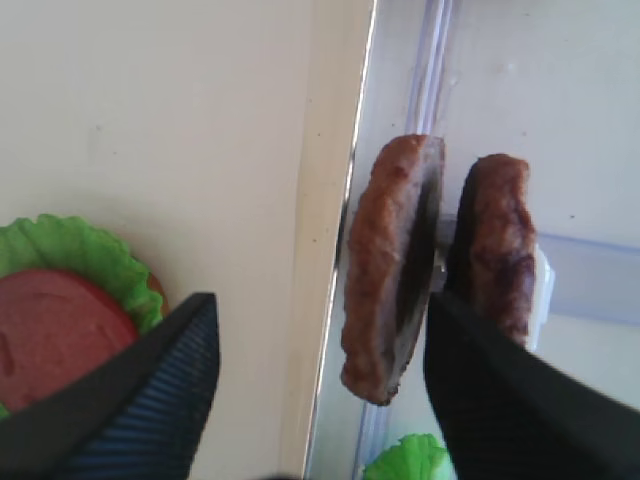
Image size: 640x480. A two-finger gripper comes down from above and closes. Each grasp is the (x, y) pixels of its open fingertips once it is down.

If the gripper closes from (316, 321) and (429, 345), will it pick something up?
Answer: Yes

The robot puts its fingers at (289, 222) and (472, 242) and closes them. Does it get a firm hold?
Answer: No

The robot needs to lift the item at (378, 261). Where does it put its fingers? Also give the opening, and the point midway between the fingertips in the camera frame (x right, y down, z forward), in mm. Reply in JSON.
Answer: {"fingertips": [[327, 248], [429, 307]], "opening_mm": 39, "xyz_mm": [18, 18, 164]}

